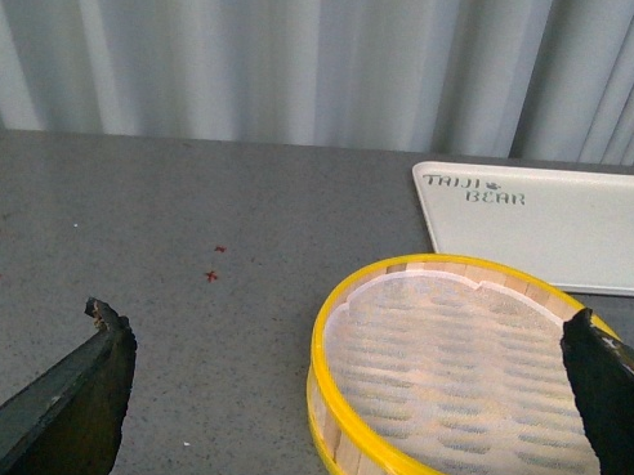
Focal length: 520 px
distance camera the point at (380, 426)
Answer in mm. 338 millimetres
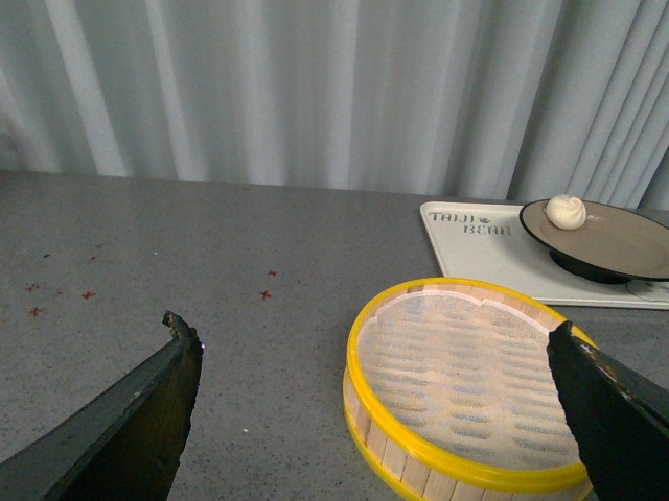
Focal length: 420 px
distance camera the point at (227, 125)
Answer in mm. 760 millimetres
